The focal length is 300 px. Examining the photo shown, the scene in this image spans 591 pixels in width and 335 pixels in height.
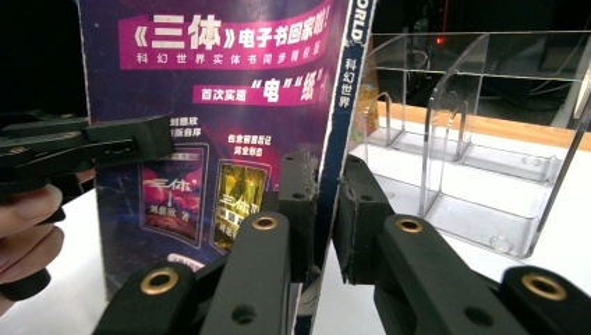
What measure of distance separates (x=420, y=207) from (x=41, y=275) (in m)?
0.284

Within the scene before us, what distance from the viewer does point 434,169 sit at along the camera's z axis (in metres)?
0.264

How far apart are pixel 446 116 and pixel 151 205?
0.224 meters

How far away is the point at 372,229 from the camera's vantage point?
0.252 feet

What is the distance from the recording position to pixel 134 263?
0.190m

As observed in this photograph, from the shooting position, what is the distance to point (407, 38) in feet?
1.039

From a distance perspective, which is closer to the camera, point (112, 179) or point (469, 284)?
point (469, 284)

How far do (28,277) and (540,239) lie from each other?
36.2 centimetres

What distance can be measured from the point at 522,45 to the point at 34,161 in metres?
0.360

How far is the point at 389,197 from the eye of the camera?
29.9 cm

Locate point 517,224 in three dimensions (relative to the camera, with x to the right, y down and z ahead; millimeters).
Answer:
(183, 46, 246)

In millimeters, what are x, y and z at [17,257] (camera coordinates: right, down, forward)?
(-161, 52, 175)

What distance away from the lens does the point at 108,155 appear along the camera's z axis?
15.6 centimetres

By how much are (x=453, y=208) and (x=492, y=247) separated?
1.81 inches

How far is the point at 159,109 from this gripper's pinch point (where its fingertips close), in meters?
0.082

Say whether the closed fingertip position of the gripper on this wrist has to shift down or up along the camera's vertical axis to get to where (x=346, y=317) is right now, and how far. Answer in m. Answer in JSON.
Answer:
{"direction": "down", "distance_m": 0.100}

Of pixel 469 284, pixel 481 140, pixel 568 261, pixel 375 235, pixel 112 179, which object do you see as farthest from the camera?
pixel 481 140

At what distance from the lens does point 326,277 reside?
0.801 ft

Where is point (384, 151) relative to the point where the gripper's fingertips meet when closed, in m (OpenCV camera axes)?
(0.099, -0.026, 0.255)

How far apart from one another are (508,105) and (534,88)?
131mm

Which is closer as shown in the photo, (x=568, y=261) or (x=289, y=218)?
(x=289, y=218)

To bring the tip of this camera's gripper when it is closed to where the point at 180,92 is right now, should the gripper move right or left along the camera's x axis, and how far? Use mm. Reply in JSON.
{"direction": "left", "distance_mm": 61}

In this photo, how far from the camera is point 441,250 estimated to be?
0.062m

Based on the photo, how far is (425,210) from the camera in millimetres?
267

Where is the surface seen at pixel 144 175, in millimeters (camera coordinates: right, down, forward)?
(-88, 5, 176)

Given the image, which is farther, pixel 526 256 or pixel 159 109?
pixel 526 256

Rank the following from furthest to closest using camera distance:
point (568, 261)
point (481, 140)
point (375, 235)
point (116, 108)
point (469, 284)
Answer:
point (481, 140), point (568, 261), point (116, 108), point (375, 235), point (469, 284)
